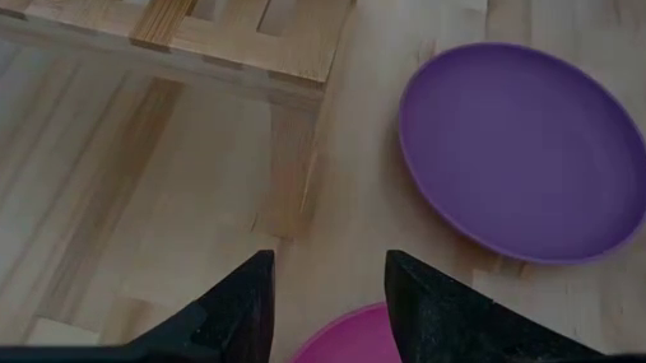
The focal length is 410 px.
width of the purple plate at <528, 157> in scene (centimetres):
20.0
